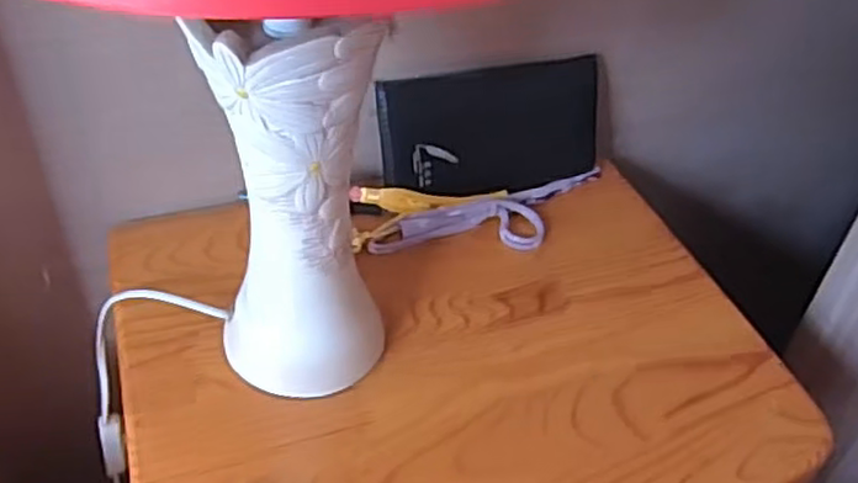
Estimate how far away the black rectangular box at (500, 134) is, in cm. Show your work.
Edge pixels: (379, 143), (597, 116)
Actual span ~ 17.2 cm
Span in the image = sqrt((597 - 379)**2 + (143 - 116)**2) = 220 px
Focal length ~ 820 px
Distance = focal length * actual span / span in the image = 820 * 17.2 / 220 = 64.1 cm
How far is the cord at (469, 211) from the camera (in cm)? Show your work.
Edge pixels: (372, 232), (596, 175)
Actual span ~ 17.7 cm
Span in the image = sqrt((596 - 372)**2 + (232 - 175)**2) = 231 px
Distance = focal length * actual span / span in the image = 820 * 17.7 / 231 = 62.8 cm
